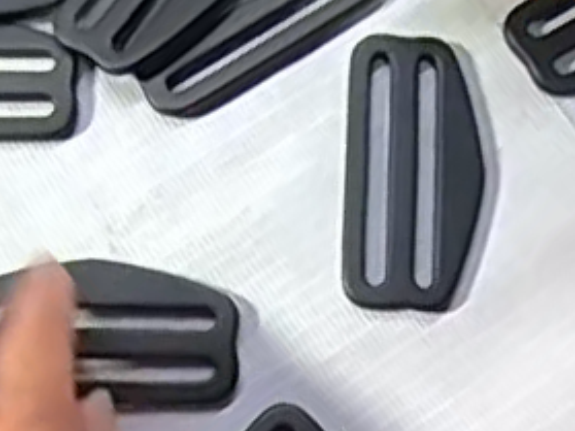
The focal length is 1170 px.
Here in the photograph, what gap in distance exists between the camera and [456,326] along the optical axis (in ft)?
0.79

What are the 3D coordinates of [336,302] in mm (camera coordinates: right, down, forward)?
(10, 18, 240)

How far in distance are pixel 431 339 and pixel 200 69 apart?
0.247 feet

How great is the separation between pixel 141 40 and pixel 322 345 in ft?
0.25

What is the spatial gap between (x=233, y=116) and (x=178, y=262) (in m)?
0.03

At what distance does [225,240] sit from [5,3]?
70 millimetres

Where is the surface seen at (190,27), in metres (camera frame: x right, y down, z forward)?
(-0.021, -0.040, 0.253)

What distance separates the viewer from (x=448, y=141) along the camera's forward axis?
0.820ft

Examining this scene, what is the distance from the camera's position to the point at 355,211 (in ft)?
0.80

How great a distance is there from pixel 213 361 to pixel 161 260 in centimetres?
2.4

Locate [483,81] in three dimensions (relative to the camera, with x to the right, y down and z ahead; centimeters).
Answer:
(4.2, -2.9, 25.4)

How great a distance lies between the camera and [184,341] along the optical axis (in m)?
0.24

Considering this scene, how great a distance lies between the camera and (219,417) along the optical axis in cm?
23.3

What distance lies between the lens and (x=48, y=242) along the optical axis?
0.796ft

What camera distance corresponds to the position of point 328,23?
0.840 feet

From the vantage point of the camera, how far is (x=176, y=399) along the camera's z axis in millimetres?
234

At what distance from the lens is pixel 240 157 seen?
24.8cm

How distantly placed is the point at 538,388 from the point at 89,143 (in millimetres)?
106
